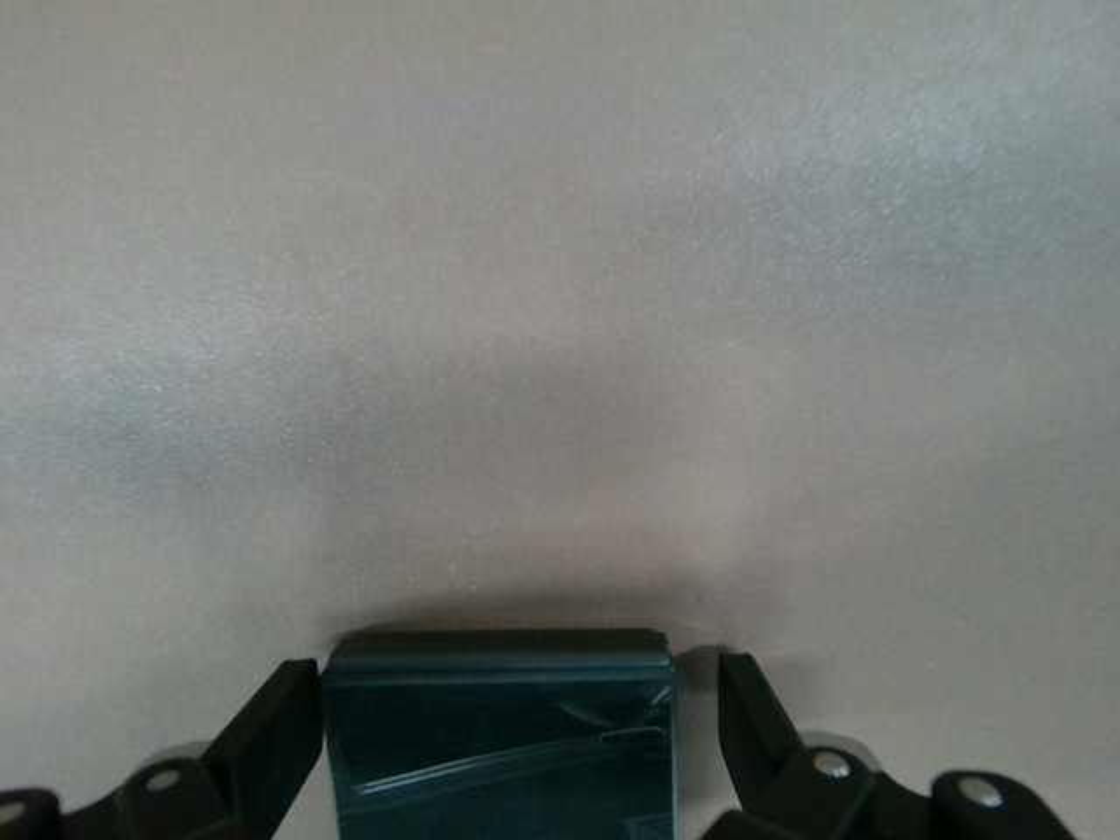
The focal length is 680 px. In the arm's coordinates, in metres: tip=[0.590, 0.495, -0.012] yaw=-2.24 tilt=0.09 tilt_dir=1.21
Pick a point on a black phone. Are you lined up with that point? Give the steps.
Black phone: at (499, 735)
Spot straight below the gripper: (519, 669)
Offset right in the picture ≈ 0.000 m
Offset up in the picture ≈ 0.003 m
Picture right, in the arm's axes = (cos(yaw), sin(yaw)) = (cos(-2.24), sin(-2.24)) = (-0.620, -0.784)
Picture up, in the arm's axes = (-sin(yaw), cos(yaw)) = (0.784, -0.620)
Move = offset right × picture right + offset up × picture up = 0.000 × (-0.620, -0.784) + 0.003 × (0.784, -0.620) = (0.002, -0.002) m
Target = tip + move = (0.590, 0.495) + (0.002, -0.002) = (0.592, 0.493) m
Length of the move = √(0.002² + (-0.002)²) = 0.003 m
Lined up (within 0.02 m)? 0.003 < 0.02, so yes
